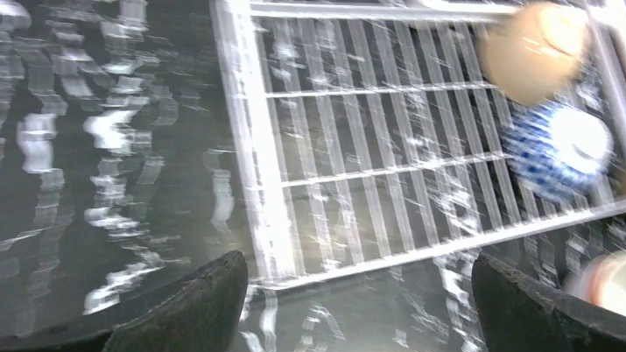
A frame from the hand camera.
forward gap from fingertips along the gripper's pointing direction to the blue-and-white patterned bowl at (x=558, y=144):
21.7 centimetres.
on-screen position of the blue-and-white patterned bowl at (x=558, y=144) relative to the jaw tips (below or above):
Above.
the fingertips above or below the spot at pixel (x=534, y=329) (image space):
Above.
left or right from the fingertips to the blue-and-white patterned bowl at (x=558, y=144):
Right.
